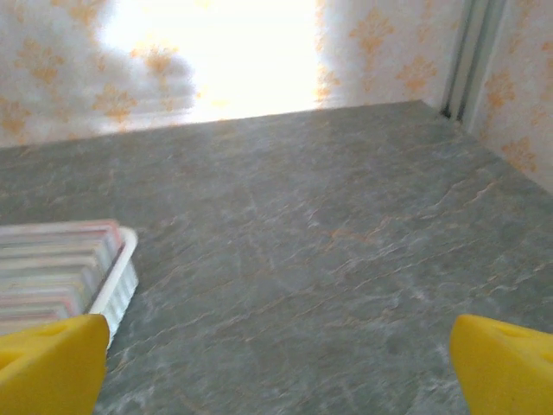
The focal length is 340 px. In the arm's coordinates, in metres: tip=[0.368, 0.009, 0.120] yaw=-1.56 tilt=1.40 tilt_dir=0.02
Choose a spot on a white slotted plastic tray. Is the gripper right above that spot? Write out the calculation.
White slotted plastic tray: pixel (116, 293)
Going straight down, the gripper lands: below the image
Offset right in the image ~ -0.105 m
Offset up in the image ~ 0.079 m
Image right, in the arm's axes = (cos(yaw), sin(yaw)) = (cos(-1.56), sin(-1.56)) = (0.011, -1.000)
Image up, in the arm's axes = (-sin(yaw), cos(yaw)) = (1.000, 0.011)
Move = offset right * image right + offset up * image up = -0.105 * (0.011, -1.000) + 0.079 * (1.000, 0.011) = (0.078, 0.106) m
Target = tip + move = (0.368, 0.009) + (0.078, 0.106) = (0.446, 0.115) m
Distance to move = sqrt(0.078**2 + 0.106**2) = 0.132 m
Lined up (within 0.02 m)? 0.132 >= 0.02, so no
